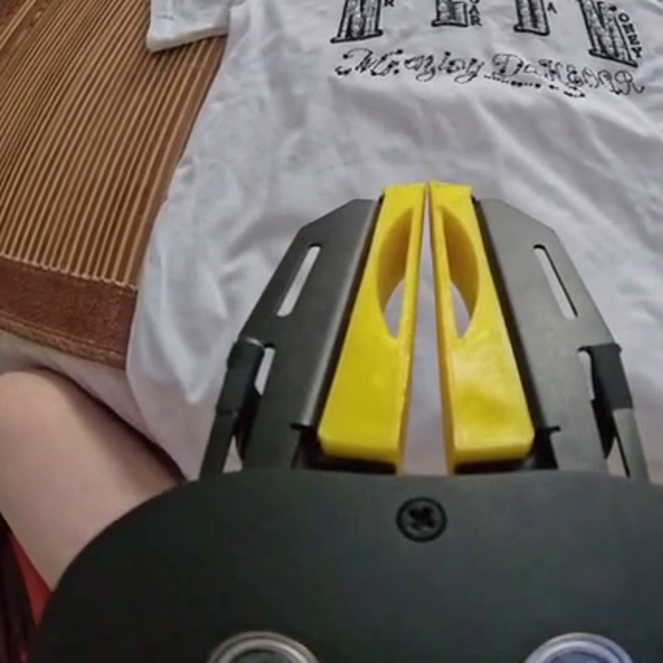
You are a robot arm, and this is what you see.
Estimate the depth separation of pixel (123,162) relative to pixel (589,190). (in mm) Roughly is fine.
Roughly 97 mm.
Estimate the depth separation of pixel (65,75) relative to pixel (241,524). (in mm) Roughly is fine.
Roughly 387 mm.
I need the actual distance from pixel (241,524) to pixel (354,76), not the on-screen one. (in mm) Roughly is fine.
413 mm or so.
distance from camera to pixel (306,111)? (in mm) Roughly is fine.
Depth: 376 mm.
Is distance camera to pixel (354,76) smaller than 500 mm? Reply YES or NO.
YES.
